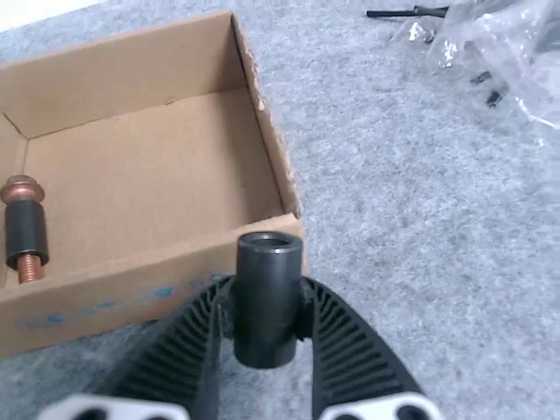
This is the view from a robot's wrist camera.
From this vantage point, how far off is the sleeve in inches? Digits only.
4.3

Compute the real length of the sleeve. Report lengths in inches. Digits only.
1.6

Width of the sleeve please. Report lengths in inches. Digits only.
0.8

